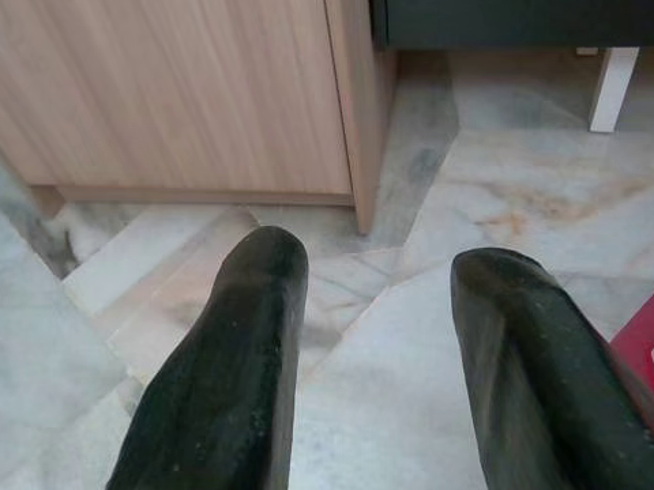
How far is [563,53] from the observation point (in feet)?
3.58

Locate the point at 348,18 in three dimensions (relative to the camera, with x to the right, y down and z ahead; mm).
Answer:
(24, -256, 620)

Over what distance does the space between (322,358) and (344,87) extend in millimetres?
344

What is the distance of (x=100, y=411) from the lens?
2.376ft

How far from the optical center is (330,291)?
2.603 ft

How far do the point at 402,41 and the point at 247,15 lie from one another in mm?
258

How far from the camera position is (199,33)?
24.60 inches

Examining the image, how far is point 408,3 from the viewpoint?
71.9 centimetres

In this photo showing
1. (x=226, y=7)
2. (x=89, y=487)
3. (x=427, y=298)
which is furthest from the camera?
(x=427, y=298)

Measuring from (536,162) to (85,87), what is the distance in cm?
68.6

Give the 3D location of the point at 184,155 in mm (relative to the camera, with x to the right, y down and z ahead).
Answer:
(-201, -126, 786)

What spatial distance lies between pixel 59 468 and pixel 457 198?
2.171ft

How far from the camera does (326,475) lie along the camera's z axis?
2.087 ft

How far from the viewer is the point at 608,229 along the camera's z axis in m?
0.80

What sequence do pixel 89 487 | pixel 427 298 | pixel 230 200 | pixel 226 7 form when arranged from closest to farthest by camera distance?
pixel 226 7, pixel 89 487, pixel 427 298, pixel 230 200

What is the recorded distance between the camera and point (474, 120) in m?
0.99

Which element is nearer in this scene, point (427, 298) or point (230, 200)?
point (427, 298)

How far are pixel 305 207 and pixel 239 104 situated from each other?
24.9cm

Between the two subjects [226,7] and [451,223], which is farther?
[451,223]

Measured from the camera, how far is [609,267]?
2.501 ft

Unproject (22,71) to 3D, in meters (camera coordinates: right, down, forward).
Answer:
(-0.395, -0.225, 0.720)

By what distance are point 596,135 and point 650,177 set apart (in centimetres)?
11.9

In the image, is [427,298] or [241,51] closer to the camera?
[241,51]
